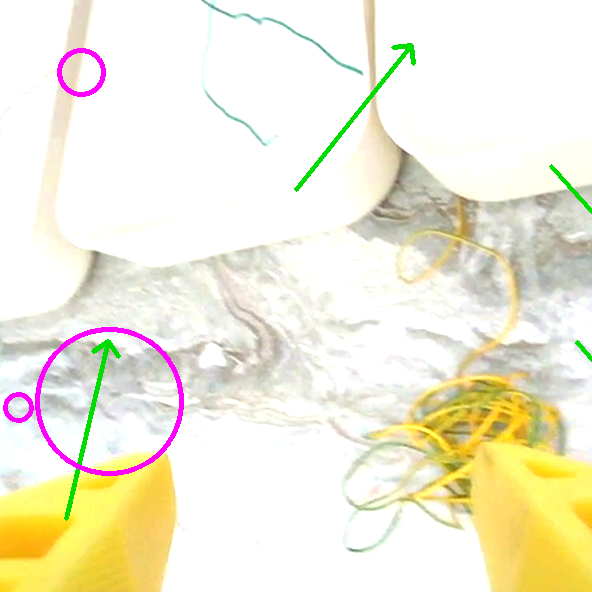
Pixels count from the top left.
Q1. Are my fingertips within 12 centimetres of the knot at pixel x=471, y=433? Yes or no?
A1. no

